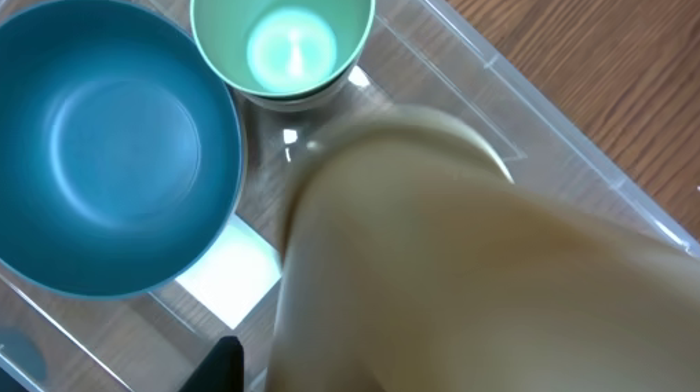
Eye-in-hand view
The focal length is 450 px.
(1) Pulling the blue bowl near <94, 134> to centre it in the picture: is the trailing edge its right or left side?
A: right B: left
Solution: B
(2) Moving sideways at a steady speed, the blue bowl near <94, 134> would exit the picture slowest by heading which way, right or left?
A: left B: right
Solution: B
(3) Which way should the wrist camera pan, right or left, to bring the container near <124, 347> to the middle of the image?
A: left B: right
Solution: A
